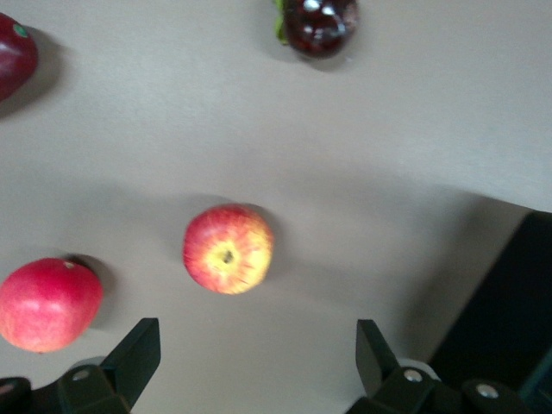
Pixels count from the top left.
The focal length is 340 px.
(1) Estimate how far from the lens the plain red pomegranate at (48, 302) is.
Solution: ~27 cm
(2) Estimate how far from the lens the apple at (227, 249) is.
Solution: ~26 cm
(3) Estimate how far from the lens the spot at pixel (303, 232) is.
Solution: ~32 cm
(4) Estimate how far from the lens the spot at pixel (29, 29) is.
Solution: ~28 cm
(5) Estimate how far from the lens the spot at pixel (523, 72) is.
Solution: ~29 cm
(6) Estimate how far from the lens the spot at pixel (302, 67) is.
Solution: ~29 cm
